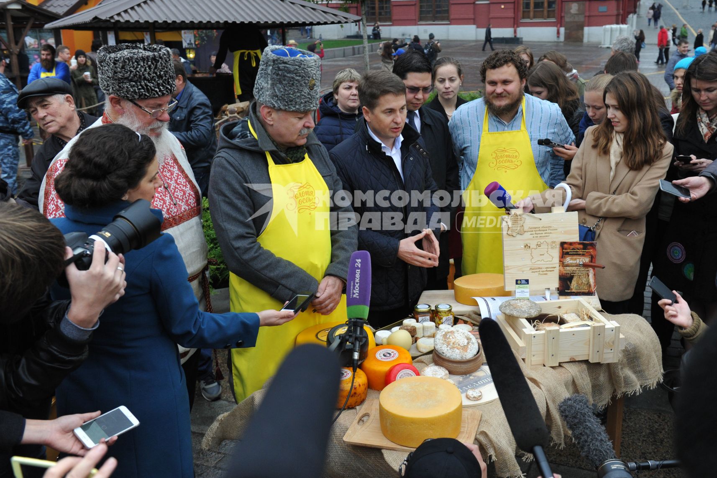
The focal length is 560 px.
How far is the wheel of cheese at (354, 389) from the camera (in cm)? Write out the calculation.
Opposite edges: (348, 367), (348, 408)
Real span: about 17.0 cm
Span in the image = 408 - 367 = 41 px
Distance = focal length * real span / span in the image = 560 * 17.0 / 41 = 232.2 cm
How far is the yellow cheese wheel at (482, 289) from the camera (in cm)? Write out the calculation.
Opposite edges: (457, 301), (510, 291)
Real span: about 30.8 cm
Span in the image = sqrt((510 - 457)^2 + (301 - 291)^2) = 54 px
Distance = focal length * real span / span in the image = 560 * 30.8 / 54 = 319.4 cm
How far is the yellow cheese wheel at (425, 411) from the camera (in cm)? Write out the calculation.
Opposite edges: (379, 411), (462, 411)
Real span: about 31.1 cm
Span in the image = 462 - 379 = 83 px
Distance = focal length * real span / span in the image = 560 * 31.1 / 83 = 209.8 cm
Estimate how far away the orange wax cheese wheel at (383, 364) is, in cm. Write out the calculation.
Opposite edges: (368, 387), (408, 351)
Real span: about 23.8 cm
Span in the image = sqrt((408 - 368)^2 + (387 - 351)^2) = 54 px
Distance = focal length * real span / span in the image = 560 * 23.8 / 54 = 246.8 cm
